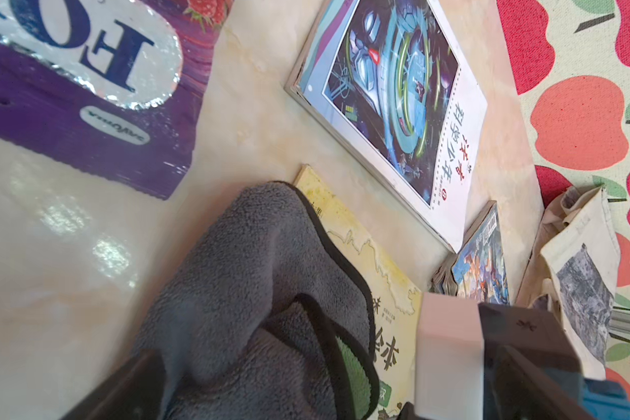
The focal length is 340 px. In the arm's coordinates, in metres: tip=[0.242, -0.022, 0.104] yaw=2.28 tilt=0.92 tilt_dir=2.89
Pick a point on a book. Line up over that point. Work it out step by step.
Book: at (383, 80)
Spot straight below the gripper: (207, 298)
Error right in the picture ≈ 0.156 m
Error up in the picture ≈ 0.115 m
Picture right, in the arm's axes = (cos(yaw), sin(yaw)) = (cos(2.28), sin(2.28)) = (-0.651, 0.759)
Picture up, in the arm's axes = (-sin(yaw), cos(yaw)) = (-0.759, -0.651)
Move = error right × picture right + error up × picture up = 0.156 × (-0.651, 0.759) + 0.115 × (-0.759, -0.651) = (-0.189, 0.044) m
Target = tip + move = (0.242, -0.022) + (-0.189, 0.044) = (0.053, 0.022) m
Distance to move = √((-0.189)² + 0.044²) = 0.194 m
Lined up to begin with (within 0.02 m)? 0.194 ≥ 0.02, so no
